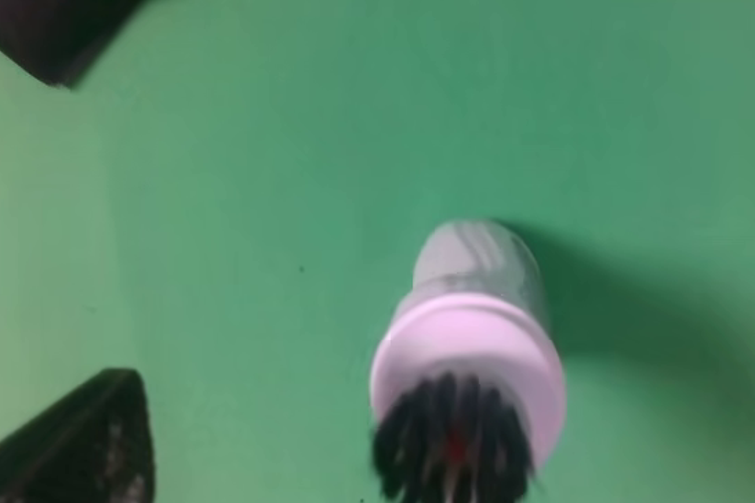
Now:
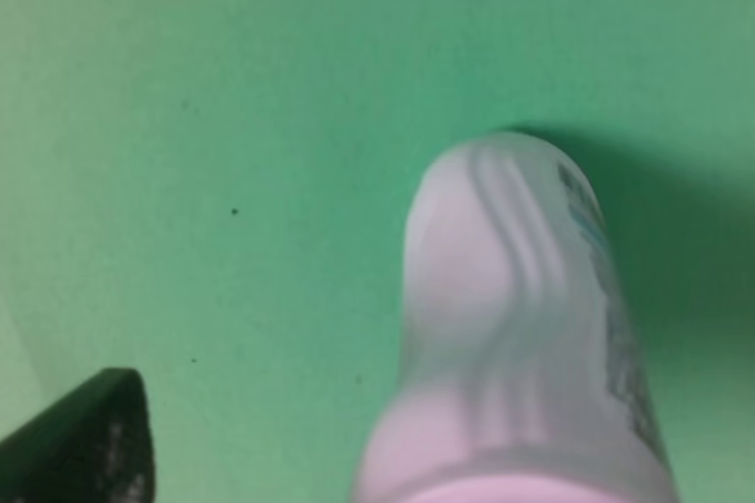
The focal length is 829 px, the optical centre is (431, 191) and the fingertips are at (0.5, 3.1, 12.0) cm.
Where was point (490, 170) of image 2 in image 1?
[472, 228]
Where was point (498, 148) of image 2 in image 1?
[478, 222]
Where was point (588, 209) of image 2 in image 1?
[532, 261]
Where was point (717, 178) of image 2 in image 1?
[616, 261]
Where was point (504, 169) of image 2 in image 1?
[477, 228]
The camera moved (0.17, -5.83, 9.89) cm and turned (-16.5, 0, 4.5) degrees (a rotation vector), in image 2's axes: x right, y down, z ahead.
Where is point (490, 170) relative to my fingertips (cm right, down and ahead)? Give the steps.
In image 1: (472, 228)
Lens distortion: small
Without the rotation = (472, 228) rotated by (16.5, 0, -4.5) degrees = (466, -18)
Parallax in y = -18 - 170 = -188 px
Pixels from centre = -18 - 191 = -209 px
Depth = (focal length * move down - pixels from centre * move ahead) / parallax = (829 * (-5.83) - (-209) * 9.89) / (-188) = (-4833.07 - (-2067.01)) / (-188) = -2766.06 / (-188) = 14.7 cm
Right of the camera = (x - centre x) * depth / focal length = (490 - 431) * 14.7 / 829 = 1.0 cm
Down from the camera = (y - centre y) * depth / focal length = (170 - 191) * 14.7 / 829 = -0.4 cm
Offset = (right, down, depth) - fingertips = (1.0, -0.4, 14.7) - (0.5, 3.1, 12.0) = (0.5, -3.5, 2.7) cm
Between the fingers? no
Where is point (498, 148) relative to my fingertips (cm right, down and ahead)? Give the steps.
In image 1: (478, 222)
Lens distortion: small
Without the rotation = (478, 222) rotated by (16.5, 0, -4.5) degrees = (472, -25)
Parallax in y = -25 - 148 = -173 px
Pixels from centre = -25 - 191 = -216 px
Depth = (focal length * move down - pixels from centre * move ahead) / parallax = (829 * (-5.83) - (-216) * 9.89) / (-173) = (-4833.07 - (-2136.24)) / (-173) = -2696.83 / (-173) = 15.6 cm
Right of the camera = (x - centre x) * depth / focal length = (498 - 431) * 15.6 / 829 = 1.3 cm
Down from the camera = (y - centre y) * depth / focal length = (148 - 191) * 15.6 / 829 = -0.8 cm
Offset = (right, down, depth) - fingertips = (1.3, -0.8, 15.6) - (0.5, 3.1, 12.0) = (0.8, -3.9, 3.6) cm
Between the fingers? no
